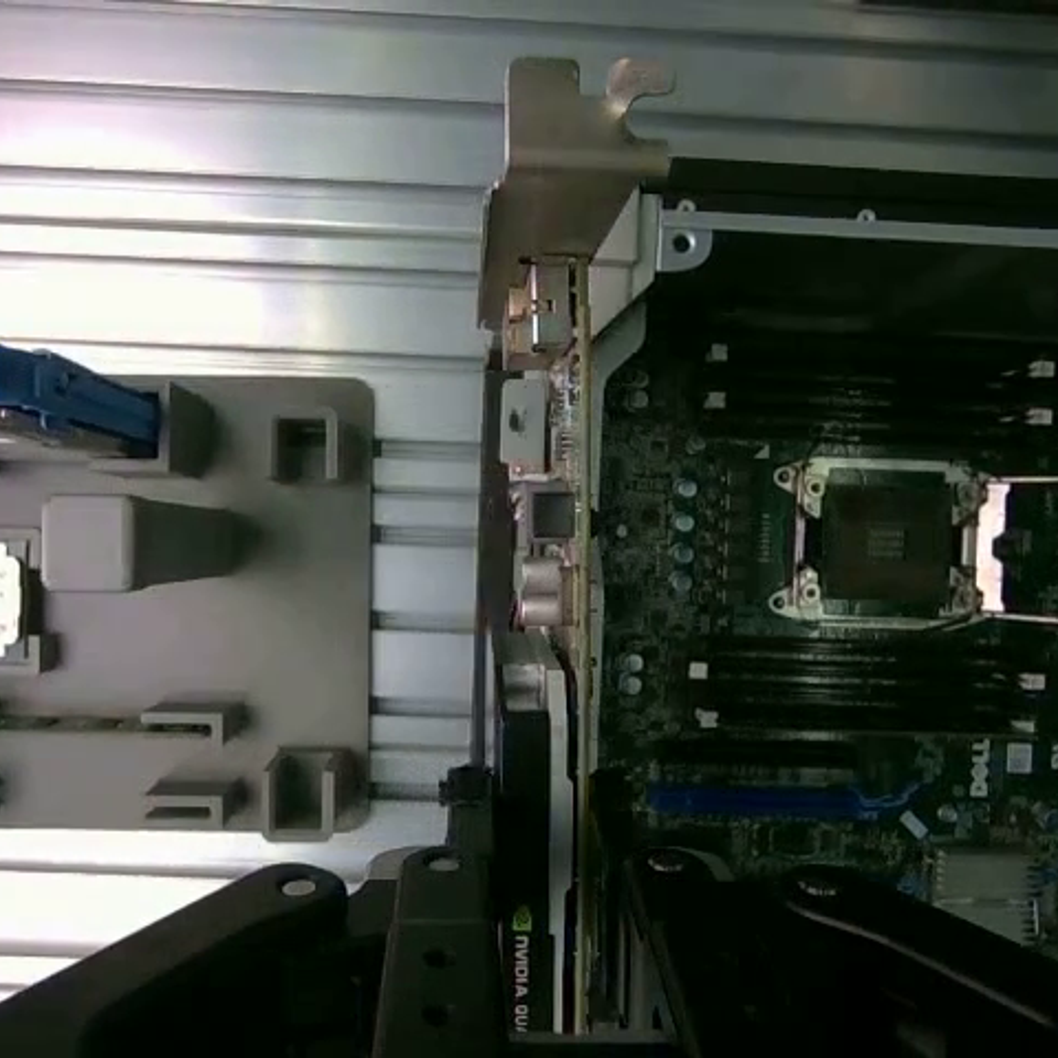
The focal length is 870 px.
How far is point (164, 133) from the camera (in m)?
0.405
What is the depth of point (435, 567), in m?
0.410
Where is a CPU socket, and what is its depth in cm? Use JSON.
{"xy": [884, 527], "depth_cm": 39.0}
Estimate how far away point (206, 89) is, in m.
0.405
